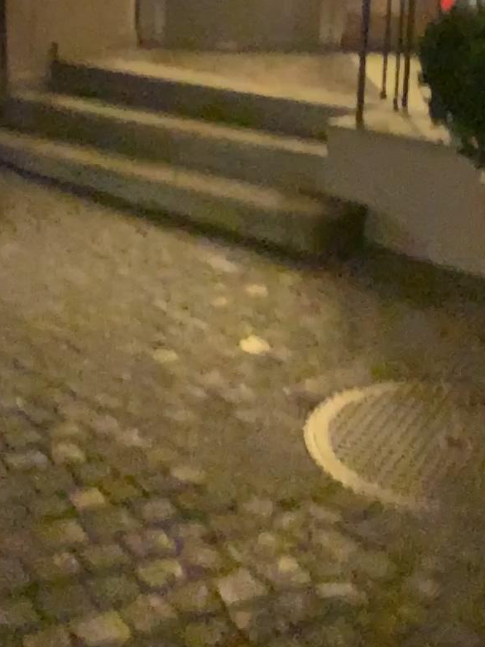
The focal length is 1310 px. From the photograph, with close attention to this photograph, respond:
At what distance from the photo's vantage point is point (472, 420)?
133 inches

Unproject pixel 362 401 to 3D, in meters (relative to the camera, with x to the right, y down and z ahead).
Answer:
(0.31, 0.20, 3.42)

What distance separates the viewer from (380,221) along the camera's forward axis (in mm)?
4521

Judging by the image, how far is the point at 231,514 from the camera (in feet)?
9.30

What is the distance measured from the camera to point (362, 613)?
8.25ft

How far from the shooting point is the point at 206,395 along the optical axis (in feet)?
11.2

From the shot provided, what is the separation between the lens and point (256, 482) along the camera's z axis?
2968mm

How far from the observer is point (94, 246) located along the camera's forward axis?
14.4 ft

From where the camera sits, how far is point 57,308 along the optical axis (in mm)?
3881

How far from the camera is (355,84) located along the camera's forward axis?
15.2ft
